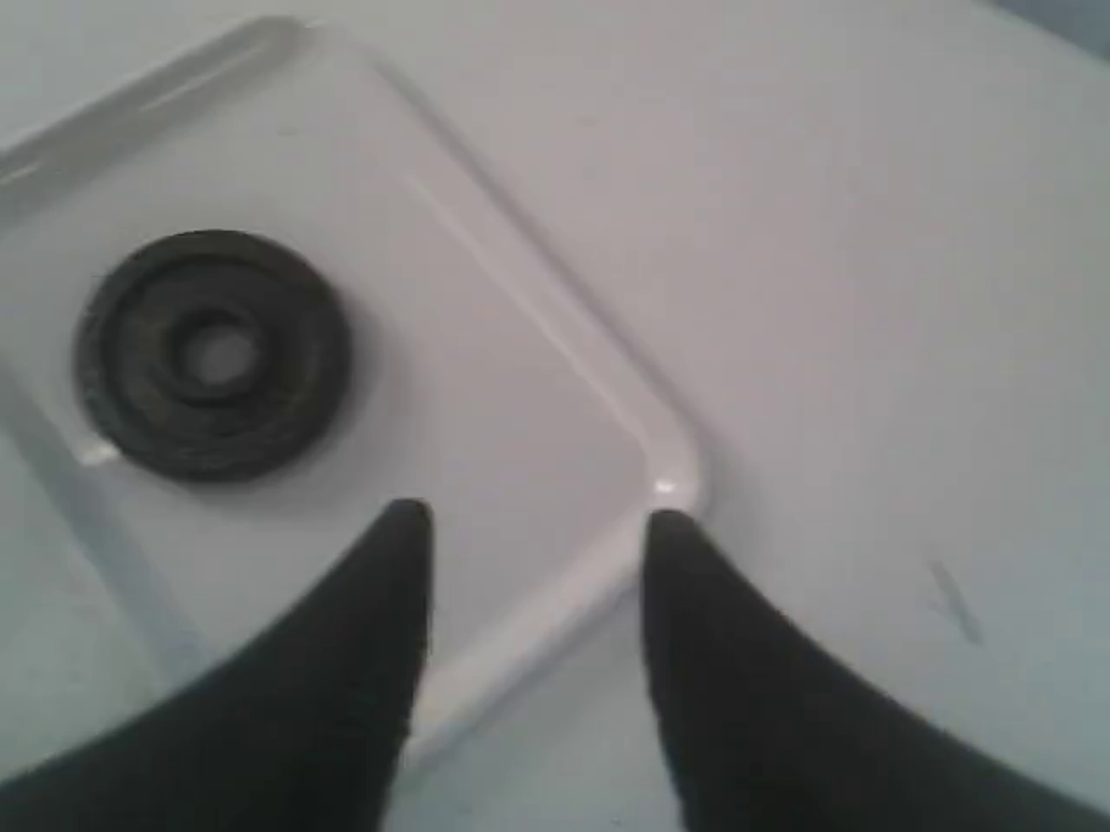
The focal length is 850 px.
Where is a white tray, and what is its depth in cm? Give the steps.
Pixel: (498, 408)
Endpoints: (85, 554), (516, 222)
Apparent span = √((516 - 85)² + (554 - 222)²) = 544 px
True span ≈ 21.0 cm
Distance = focal length × true span / apparent span = 850 × 21.0 / 544 = 32.8 cm
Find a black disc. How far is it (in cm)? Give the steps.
Pixel: (214, 356)
Endpoints: (213, 231), (213, 481)
Apparent span = 481 - 231 = 250 px
True span ≈ 9.3 cm
Distance = focal length × true span / apparent span = 850 × 9.3 / 250 = 31.6 cm
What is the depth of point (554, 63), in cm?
40.8
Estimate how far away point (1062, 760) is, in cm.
29.1
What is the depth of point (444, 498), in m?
0.322
